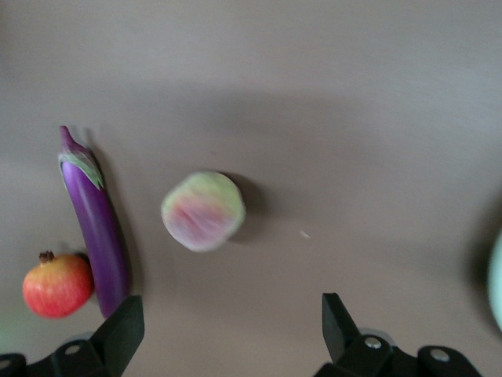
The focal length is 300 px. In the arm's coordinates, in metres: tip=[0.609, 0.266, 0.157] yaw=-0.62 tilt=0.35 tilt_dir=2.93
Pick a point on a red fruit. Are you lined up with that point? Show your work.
Red fruit: at (58, 286)
Spot straight below the gripper: (288, 213)
Offset right in the image ≈ -0.264 m
Offset up in the image ≈ -0.097 m
Image right, in the arm's axes = (cos(yaw), sin(yaw)) = (cos(-0.62), sin(-0.62)) = (0.814, -0.581)
Image up, in the arm's axes = (-sin(yaw), cos(yaw)) = (0.581, 0.814)
Move = offset right × image right + offset up × image up = -0.264 × (0.814, -0.581) + (-0.097) × (0.581, 0.814) = (-0.271, 0.074) m
Target = tip + move = (0.609, 0.266) + (-0.271, 0.074) = (0.338, 0.340) m
Length of the move = √((-0.271)² + 0.074²) = 0.281 m
Lined up (within 0.02 m)? 0.281 ≥ 0.02, so no
